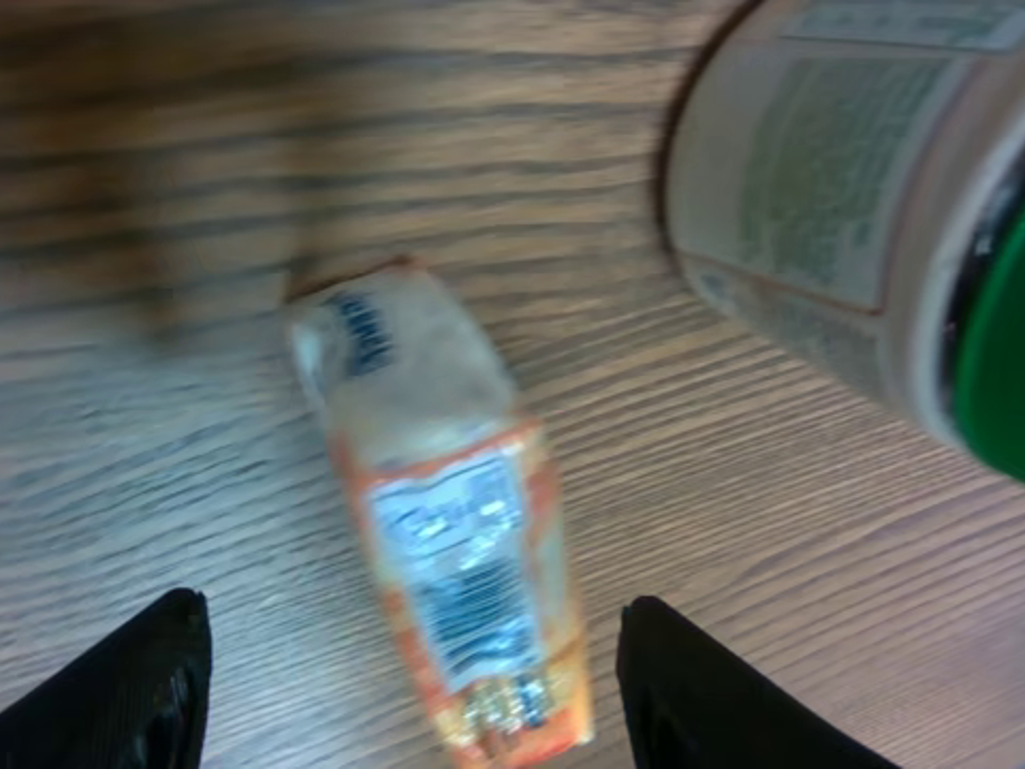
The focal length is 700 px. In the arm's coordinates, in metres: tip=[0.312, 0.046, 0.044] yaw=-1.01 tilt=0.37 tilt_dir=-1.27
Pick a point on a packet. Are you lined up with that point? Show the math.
Packet: pixel (434, 438)
Where the gripper would land: (331, 439)
Error right in the image ≈ 0.003 m
Error up in the image ≈ 0.030 m
Image right, in the arm's axes = (cos(yaw), sin(yaw)) = (cos(-1.01), sin(-1.01)) = (0.532, -0.847)
Image up, in the arm's axes = (-sin(yaw), cos(yaw)) = (0.847, 0.532)
Move = error right * image right + error up * image up = 0.003 * (0.532, -0.847) + 0.030 * (0.847, 0.532) = (0.027, 0.013) m
Target = tip + move = (0.312, 0.046) + (0.027, 0.013) = (0.339, 0.059) m
Distance to move = sqrt(0.027^2 + 0.013^2) = 0.030 m
Lined up (within 0.02 m)? 0.030 >= 0.02, so no
